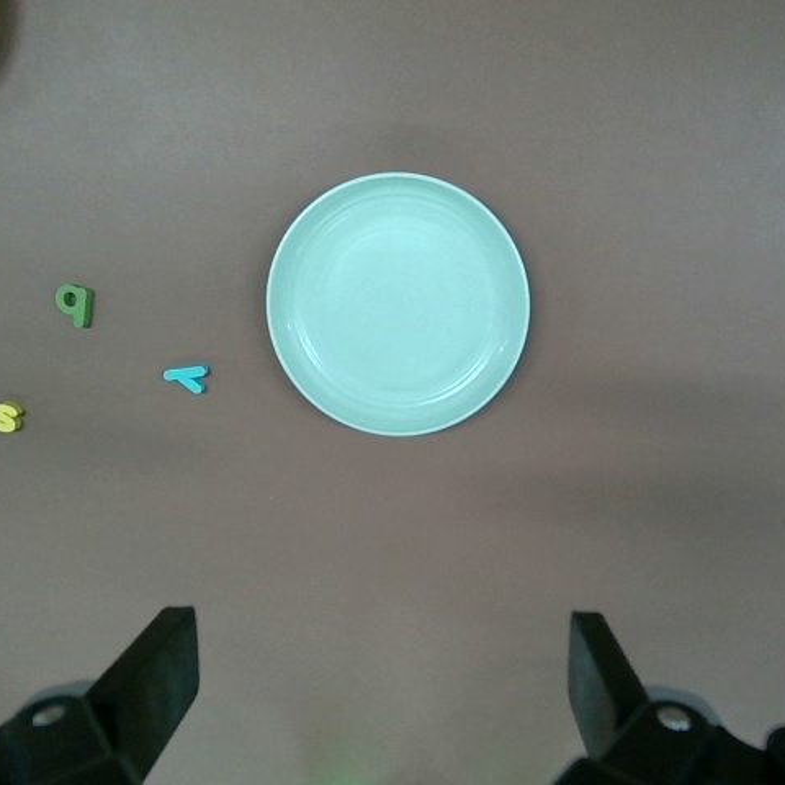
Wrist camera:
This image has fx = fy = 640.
Q1. what depth is the green plate located at column 398, row 306 at
Tell me briefly.
A1. The green plate located at column 398, row 306 lies at roughly 49.7 centimetres from the camera.

